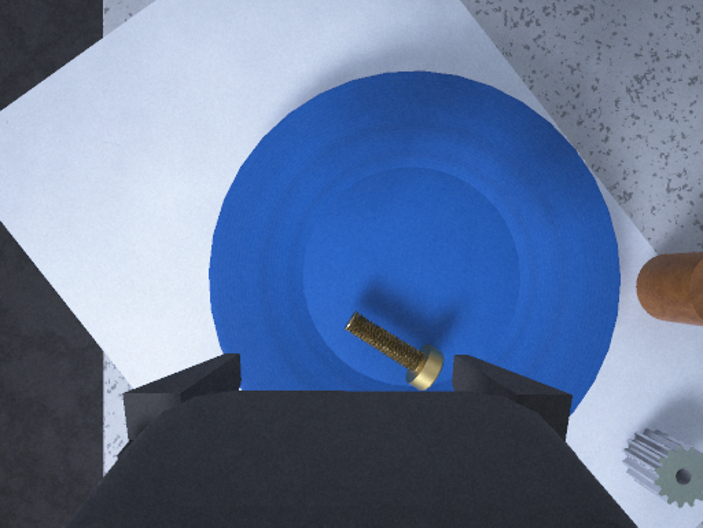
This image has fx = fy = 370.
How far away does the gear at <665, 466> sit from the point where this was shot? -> Roughly 19.0 cm from the viewpoint.
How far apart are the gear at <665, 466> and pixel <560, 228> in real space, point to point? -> The distance is about 13.3 cm.
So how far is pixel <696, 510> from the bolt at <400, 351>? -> Looks like 20.1 cm.
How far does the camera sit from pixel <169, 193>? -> Somewhere near 20.3 cm.
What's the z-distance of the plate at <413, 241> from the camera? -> Close to 20.5 cm.
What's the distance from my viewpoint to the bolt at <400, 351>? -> The bolt at <400, 351> sits about 18.7 cm away.
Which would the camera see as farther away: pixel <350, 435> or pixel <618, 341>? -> Pixel <618, 341> lies farther out.
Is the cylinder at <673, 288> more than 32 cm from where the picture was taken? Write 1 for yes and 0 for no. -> 0
